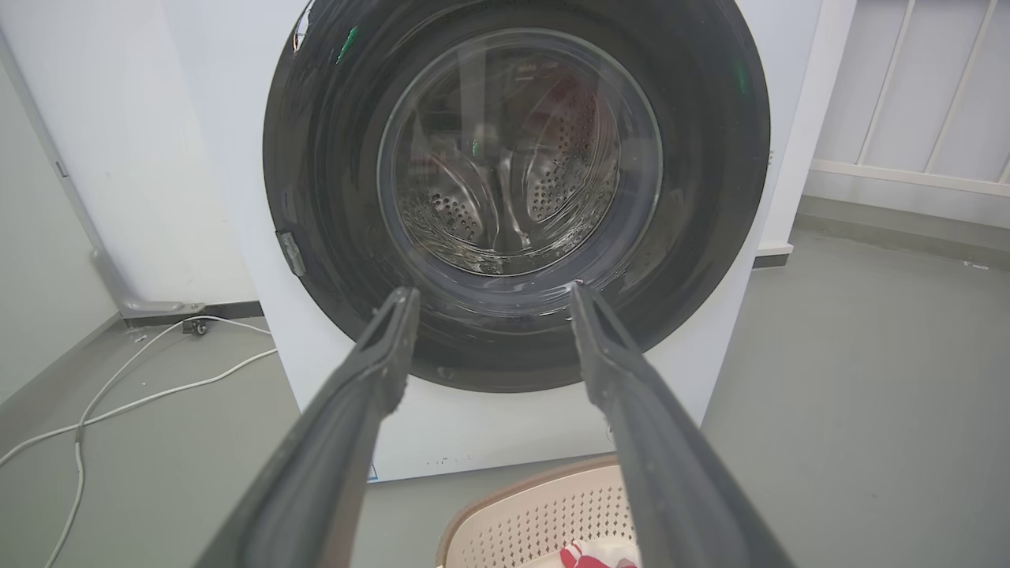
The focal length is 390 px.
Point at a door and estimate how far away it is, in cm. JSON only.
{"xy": [331, 197], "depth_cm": 37.6}
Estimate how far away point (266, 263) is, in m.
0.42
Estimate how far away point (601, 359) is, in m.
0.07
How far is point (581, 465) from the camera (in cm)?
49.0
